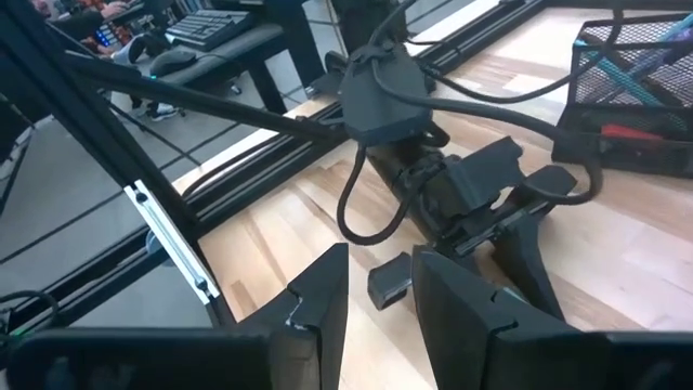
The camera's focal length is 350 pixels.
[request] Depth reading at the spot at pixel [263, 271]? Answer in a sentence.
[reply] The spot at pixel [263, 271] is at a depth of 377 millimeters.
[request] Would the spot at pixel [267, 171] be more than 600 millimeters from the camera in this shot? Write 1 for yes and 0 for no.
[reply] 0
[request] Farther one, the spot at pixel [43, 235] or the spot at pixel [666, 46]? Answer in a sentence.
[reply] Of the two, the spot at pixel [43, 235] and the spot at pixel [666, 46], the farther is the spot at pixel [43, 235].
